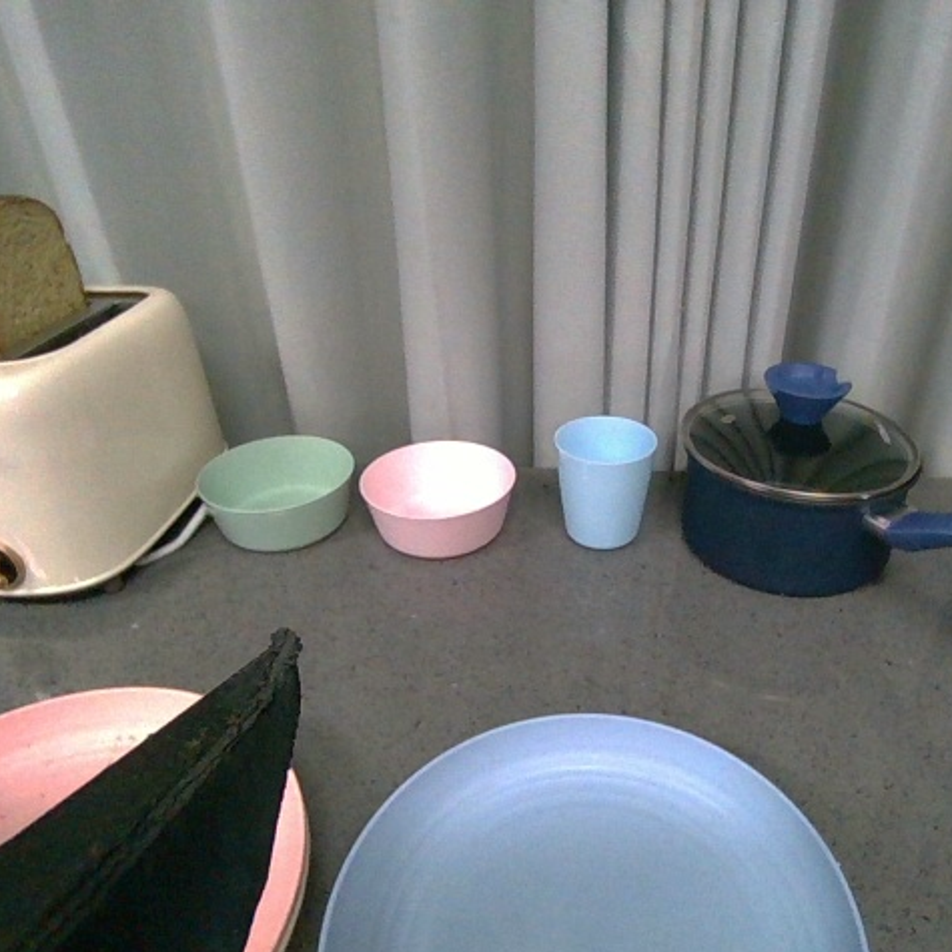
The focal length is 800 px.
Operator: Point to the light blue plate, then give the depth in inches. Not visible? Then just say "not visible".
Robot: (592, 854), 14.9 inches
